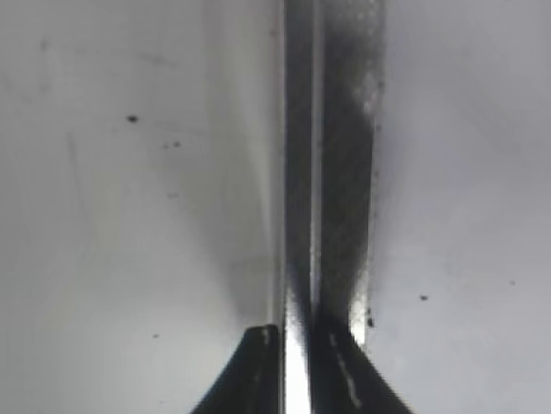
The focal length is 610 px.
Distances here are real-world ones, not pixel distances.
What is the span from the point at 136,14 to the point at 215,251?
45 mm

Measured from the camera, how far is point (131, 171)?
0.112m

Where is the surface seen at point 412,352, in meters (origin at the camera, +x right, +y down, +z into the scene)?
(0.027, 0.029, 0.121)

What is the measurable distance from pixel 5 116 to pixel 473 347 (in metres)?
0.099

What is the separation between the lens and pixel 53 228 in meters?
0.113

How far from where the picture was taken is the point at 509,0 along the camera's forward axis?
0.098 metres

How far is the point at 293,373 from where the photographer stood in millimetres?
118

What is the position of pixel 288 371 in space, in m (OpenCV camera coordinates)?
(0.003, 0.032, 0.118)

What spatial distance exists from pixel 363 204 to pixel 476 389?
52 millimetres

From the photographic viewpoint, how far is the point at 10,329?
0.394ft

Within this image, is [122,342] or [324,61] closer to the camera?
[324,61]

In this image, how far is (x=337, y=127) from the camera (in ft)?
0.336

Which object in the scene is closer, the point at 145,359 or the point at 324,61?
the point at 324,61

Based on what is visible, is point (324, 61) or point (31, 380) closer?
point (324, 61)

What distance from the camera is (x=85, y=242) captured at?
4.48 inches

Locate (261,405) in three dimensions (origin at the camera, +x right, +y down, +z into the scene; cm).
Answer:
(-0.2, 2.8, 8.7)

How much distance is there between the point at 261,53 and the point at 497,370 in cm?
8.2

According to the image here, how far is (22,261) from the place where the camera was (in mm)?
115

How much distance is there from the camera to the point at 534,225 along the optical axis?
0.118 metres

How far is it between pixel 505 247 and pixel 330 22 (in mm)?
57
